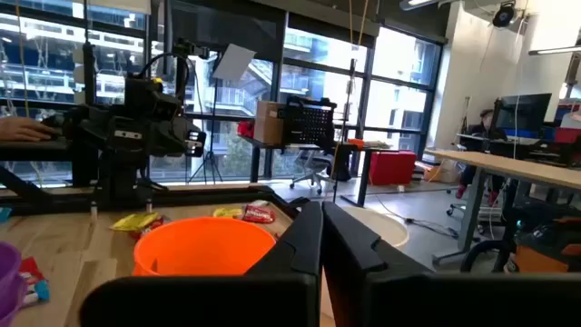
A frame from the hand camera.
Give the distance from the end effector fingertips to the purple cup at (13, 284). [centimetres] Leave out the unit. 30.6
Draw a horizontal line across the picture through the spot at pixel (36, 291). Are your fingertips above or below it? above
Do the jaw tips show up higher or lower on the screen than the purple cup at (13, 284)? higher
